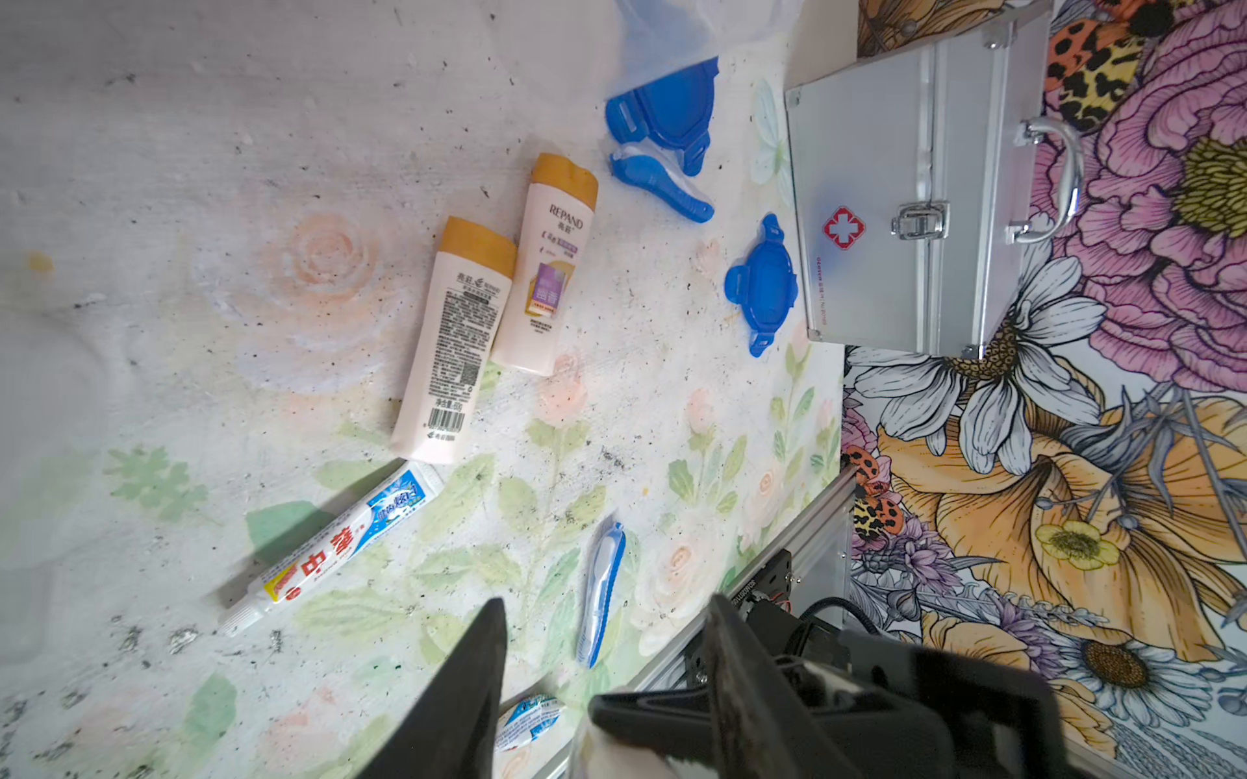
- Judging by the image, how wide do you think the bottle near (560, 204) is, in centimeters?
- The real-world width of the bottle near (560, 204) is close to 3.3 centimeters.
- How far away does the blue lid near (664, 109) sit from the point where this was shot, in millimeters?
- The camera sees the blue lid near (664, 109) at a depth of 312 millimeters.
